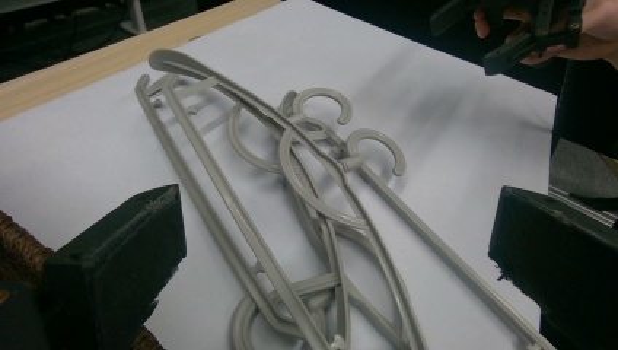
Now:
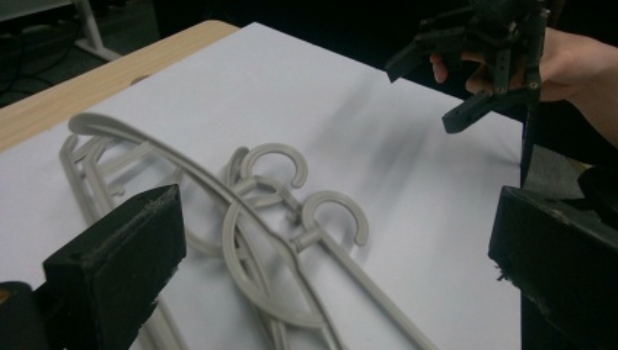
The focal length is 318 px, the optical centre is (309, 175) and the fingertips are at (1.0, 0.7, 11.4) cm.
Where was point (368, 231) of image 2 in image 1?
[404, 166]
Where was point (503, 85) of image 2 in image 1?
[544, 28]
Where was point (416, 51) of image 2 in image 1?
[460, 5]
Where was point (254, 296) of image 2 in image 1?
[310, 198]
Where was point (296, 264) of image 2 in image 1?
[343, 180]
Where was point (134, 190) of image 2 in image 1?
[199, 120]
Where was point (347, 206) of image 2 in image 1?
[386, 144]
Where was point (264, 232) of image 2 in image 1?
[315, 154]
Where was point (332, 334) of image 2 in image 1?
[374, 237]
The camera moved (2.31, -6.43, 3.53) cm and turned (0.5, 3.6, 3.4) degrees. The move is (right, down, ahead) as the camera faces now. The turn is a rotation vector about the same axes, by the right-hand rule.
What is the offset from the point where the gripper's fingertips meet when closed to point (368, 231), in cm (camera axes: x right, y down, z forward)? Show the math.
Match in image 1: (404, 166)
Lens distortion: small
Corrected for the turn = (404, 166) rotated by (-0.5, -3.6, -3.4) degrees = (382, 164)
Disparity in y = 164 - 231 = -67 px
Pixels from centre = 164 - 175 = -11 px
Depth = (focal length · move down - pixels from centre · move ahead) / disparity = (318 · (-6.43) - (-11) · 3.53) / (-67) = (-2044.74 - (-38.83)) / (-67) = -2005.91 / (-67) = 29.9 cm
Right of the camera = (x - centre x) · depth / focal length = (368 - 309) · 29.9 / 318 = 5.5 cm
Down from the camera = (y - centre y) · depth / focal length = (231 - 175) · 29.9 / 318 = 5.3 cm
Offset = (right, down, depth) - fingertips = (5.5, 5.3, 29.9) - (1.0, 0.7, 11.4) = (4.5, 4.6, 18.5) cm
Would the fingertips close on that exact spot? no
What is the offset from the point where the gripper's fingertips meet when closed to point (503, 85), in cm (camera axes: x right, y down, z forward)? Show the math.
Match in image 1: (544, 28)
Lens distortion: small
Corrected for the turn = (544, 28) rotated by (-0.5, -3.6, -3.4) degrees = (505, 25)
Disparity in y = 25 - 85 = -60 px
Pixels from centre = 25 - 175 = -150 px
Depth = (focal length · move down - pixels from centre · move ahead) / disparity = (318 · (-6.43) - (-150) · 3.53) / (-60) = (-2044.74 - (-529.5)) / (-60) = -1515.24 / (-60) = 25.3 cm
Right of the camera ≈ 15.7 cm
Down from the camera ≈ -7.2 cm
Offset = (right, down, depth) - fingertips = (15.7, -7.2, 25.3) - (1.0, 0.7, 11.4) = (14.7, -7.9, 13.9) cm
Would the fingertips close on that exact spot? no
